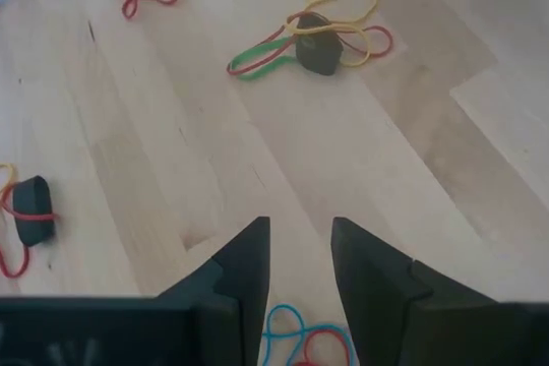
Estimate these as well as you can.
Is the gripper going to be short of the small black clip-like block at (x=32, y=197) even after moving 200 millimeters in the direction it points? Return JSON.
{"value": false}

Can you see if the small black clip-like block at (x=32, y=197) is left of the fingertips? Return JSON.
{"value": true}

